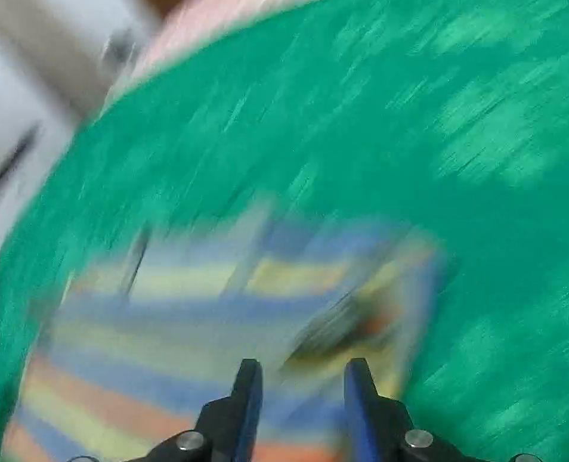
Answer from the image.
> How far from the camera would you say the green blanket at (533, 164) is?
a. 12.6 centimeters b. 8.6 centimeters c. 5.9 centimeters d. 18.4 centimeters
d.
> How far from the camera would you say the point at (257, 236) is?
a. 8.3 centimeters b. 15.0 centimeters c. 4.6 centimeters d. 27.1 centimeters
d.
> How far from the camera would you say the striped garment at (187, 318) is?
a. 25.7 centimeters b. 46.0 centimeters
a.
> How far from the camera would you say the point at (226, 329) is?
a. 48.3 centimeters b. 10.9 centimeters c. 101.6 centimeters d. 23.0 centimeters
d.
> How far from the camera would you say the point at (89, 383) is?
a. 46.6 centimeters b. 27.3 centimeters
b.
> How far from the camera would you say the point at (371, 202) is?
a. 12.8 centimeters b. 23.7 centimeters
b.
